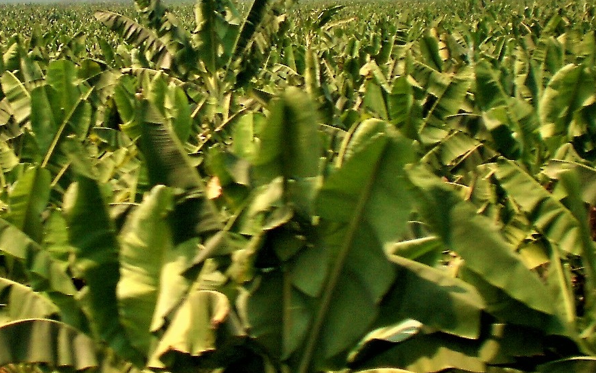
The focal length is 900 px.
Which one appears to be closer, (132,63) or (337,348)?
(337,348)

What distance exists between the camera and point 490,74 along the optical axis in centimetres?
963

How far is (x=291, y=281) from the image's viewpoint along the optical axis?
4.72 metres

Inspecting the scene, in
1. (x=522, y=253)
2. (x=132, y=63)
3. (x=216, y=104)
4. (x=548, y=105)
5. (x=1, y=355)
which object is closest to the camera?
(x=1, y=355)

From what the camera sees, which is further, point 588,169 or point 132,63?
point 132,63

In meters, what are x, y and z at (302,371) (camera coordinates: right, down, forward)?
(0.02, 0.99, 4.75)

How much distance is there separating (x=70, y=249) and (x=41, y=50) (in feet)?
37.9

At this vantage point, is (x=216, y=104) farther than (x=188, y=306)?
Yes

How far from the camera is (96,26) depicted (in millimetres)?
34256

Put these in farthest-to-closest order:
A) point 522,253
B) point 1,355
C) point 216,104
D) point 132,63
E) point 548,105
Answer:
point 132,63 → point 216,104 → point 548,105 → point 522,253 → point 1,355

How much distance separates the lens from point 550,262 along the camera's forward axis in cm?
552

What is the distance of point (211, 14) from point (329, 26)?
20680 millimetres

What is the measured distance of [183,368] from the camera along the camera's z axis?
16.0ft

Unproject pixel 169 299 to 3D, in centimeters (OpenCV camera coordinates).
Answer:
(-65, 58, 451)

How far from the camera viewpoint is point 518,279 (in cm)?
458

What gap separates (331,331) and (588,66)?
709 cm

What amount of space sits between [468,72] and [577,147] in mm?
2174

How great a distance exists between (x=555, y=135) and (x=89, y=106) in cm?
433

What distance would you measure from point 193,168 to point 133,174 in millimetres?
1770

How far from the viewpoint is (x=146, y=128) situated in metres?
5.09

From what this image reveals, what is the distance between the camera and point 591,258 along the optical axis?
4.91 m

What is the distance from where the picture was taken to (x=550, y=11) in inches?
1281

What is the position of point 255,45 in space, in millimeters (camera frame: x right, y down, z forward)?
(-603, -1948, 12641)
